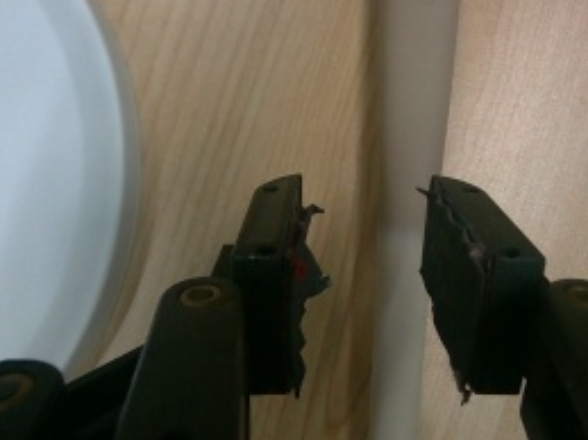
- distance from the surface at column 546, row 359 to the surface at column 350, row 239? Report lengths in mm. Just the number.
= 85
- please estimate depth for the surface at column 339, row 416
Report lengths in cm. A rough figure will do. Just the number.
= 15
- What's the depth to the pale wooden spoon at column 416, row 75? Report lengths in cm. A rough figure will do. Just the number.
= 14
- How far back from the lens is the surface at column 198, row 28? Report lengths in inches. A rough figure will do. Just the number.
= 6
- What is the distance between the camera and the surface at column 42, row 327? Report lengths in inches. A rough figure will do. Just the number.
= 6
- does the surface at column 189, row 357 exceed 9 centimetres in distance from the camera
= No
